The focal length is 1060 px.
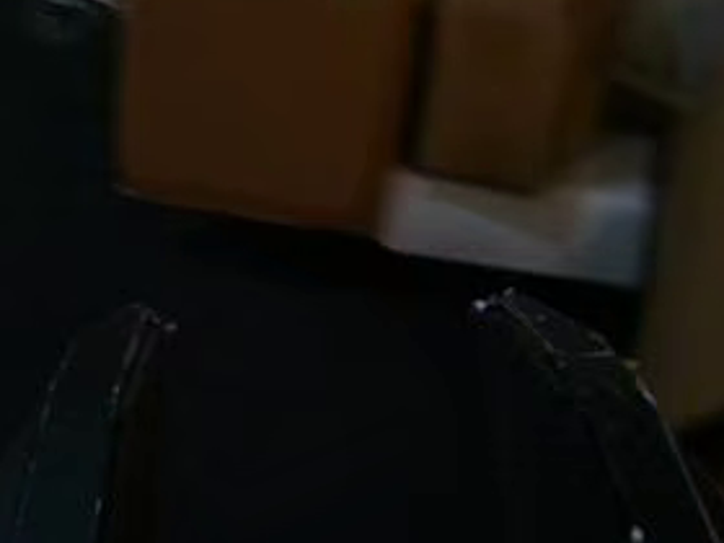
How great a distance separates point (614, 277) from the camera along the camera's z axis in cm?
93.4

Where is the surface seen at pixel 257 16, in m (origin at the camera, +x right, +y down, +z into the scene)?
(-0.088, -0.214, 0.877)

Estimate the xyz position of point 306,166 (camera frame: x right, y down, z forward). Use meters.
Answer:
(-0.051, -0.093, 0.938)

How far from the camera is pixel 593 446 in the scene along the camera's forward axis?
0.085 meters

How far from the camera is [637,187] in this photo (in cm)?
92.7

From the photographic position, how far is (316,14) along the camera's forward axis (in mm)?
871

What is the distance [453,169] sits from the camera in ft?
3.031

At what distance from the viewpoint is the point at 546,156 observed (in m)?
0.898

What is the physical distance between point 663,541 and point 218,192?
904 millimetres

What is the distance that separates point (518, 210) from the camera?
93.4 centimetres

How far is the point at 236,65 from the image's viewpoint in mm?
901

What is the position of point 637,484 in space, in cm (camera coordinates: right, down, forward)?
(2.0, 1.5, 8.1)

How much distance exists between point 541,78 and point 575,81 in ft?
0.172

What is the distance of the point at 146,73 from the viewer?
3.004 feet
